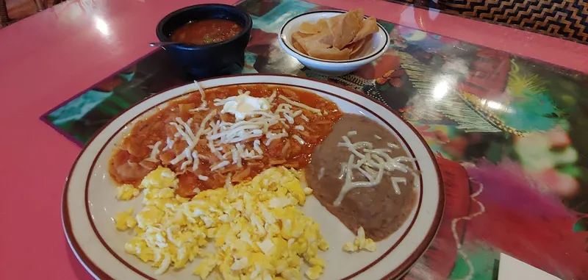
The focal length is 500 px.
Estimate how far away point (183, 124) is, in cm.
51.8
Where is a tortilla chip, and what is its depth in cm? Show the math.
Location: (330, 54)
Endpoints: (308, 53), (350, 53)
Size in the image = 350 - 308 = 42 px
Actual size: about 4.9 cm
Distance = focal length * actual size / size in the image = 500 * 4.9 / 42 = 58.3 cm
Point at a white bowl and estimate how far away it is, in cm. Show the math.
Location: (326, 65)
Endpoints: (279, 37), (385, 51)
Size in the image = sqrt((385 - 279)^2 + (51 - 37)^2) = 107 px
Actual size: about 12.6 cm
Distance = focal length * actual size / size in the image = 500 * 12.6 / 107 = 58.9 cm
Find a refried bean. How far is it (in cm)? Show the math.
Location: (361, 199)
Endpoints: (334, 127), (391, 233)
Size in the image = sqrt((391 - 334)^2 + (233 - 127)^2) = 120 px
Actual size: about 10.8 cm
Distance = focal length * actual size / size in the image = 500 * 10.8 / 120 = 45.0 cm
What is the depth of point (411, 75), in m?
0.610
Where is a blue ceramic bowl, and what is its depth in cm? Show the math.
Location: (209, 52)
Endpoints: (156, 33), (246, 46)
Size in the image = sqrt((246 - 156)^2 + (46 - 33)^2) = 91 px
Actual size: about 10.7 cm
Distance = focal length * actual size / size in the image = 500 * 10.7 / 91 = 58.8 cm
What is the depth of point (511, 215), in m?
0.449
